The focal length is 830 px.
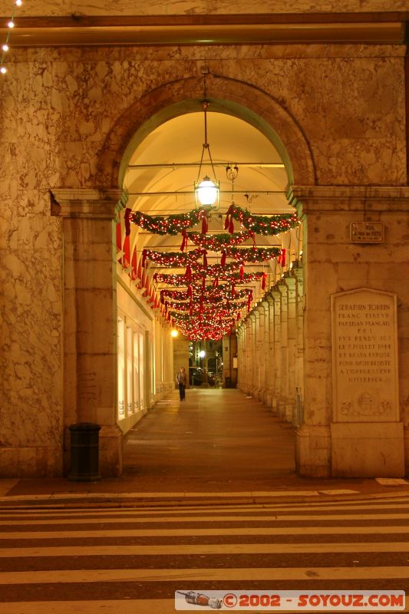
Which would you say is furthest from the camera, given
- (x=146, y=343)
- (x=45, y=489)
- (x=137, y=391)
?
(x=146, y=343)

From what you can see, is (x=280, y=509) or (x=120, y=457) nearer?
(x=280, y=509)

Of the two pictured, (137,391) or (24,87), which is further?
(137,391)

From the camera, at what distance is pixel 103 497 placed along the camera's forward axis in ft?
38.1

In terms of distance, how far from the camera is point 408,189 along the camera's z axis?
13.7m

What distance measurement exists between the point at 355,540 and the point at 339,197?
7050mm

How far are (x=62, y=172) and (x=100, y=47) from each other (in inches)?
86.4

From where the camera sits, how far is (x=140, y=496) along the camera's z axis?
11.6 meters

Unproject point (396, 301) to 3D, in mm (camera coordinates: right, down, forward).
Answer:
(3152, -95, 13586)

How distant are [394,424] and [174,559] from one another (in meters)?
7.03

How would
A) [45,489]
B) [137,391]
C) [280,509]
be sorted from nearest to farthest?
[280,509] < [45,489] < [137,391]

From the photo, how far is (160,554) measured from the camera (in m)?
7.55

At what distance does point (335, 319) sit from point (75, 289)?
14.2 ft

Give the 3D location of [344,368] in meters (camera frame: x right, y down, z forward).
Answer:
(2.30, 1.01, 13.56)

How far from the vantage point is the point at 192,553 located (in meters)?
7.57

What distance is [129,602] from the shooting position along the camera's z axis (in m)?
5.91

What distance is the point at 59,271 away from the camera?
13.7 metres

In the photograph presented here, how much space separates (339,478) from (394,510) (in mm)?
3375

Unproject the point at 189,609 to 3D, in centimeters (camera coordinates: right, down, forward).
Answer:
(-10, 211, 575)

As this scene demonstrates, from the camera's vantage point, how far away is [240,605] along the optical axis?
5.86 meters

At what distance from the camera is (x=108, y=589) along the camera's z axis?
6.28 m

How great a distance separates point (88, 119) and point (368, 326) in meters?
5.80
